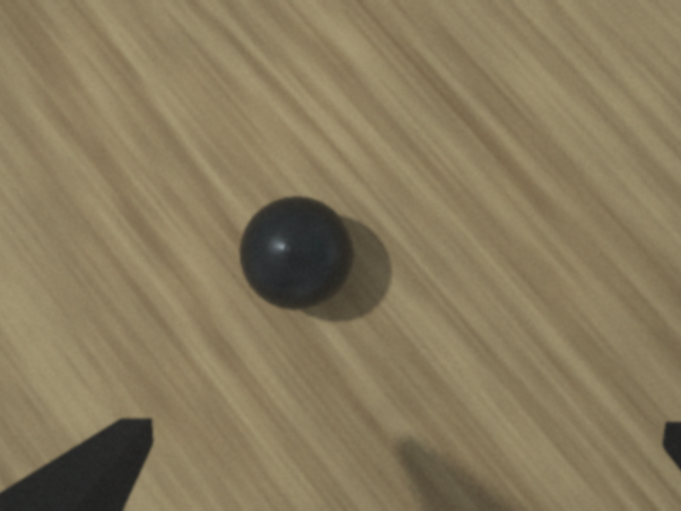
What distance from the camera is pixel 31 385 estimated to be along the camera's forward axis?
9.28 inches

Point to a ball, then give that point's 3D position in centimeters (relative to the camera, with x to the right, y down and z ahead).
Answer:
(297, 253), at (-1.4, -0.1, 19.0)

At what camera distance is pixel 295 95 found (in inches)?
9.24

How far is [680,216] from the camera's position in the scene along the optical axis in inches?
8.63

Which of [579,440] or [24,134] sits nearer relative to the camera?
[579,440]

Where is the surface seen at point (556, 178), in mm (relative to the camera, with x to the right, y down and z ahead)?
(80, -29, 224)

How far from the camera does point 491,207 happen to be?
0.225m

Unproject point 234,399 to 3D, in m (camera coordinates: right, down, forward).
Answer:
(-0.040, 0.055, 0.228)

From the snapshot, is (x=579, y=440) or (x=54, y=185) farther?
(x=54, y=185)

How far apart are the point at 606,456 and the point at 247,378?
133 millimetres

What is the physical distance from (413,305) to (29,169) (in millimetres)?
163

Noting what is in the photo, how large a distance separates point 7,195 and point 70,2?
0.083 metres

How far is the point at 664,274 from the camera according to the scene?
218 millimetres

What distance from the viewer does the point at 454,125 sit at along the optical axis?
229mm

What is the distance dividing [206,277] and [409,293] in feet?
0.256

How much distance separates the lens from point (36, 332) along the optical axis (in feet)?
0.778

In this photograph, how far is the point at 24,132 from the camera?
9.59 inches
